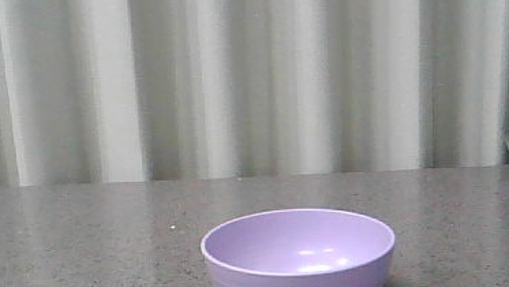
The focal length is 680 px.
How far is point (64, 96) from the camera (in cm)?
89.9
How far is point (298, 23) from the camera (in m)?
0.836
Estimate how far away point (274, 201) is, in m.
0.757
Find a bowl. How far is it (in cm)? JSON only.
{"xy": [317, 257], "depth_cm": 51.0}
